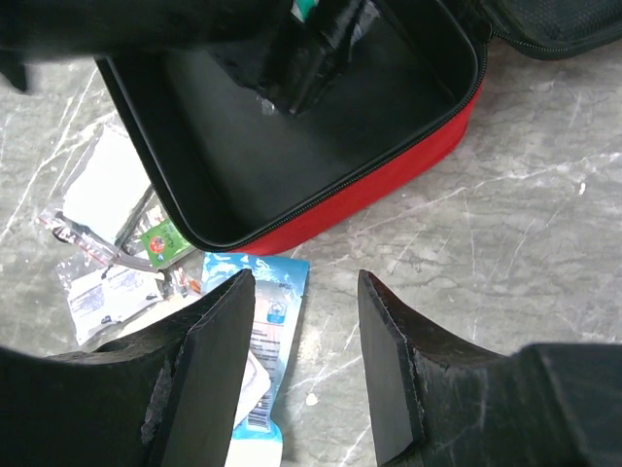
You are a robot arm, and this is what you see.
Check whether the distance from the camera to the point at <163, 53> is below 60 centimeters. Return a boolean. true
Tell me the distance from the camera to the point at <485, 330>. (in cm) 28.5
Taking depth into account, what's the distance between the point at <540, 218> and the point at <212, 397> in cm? 27.6
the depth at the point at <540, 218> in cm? 28.4
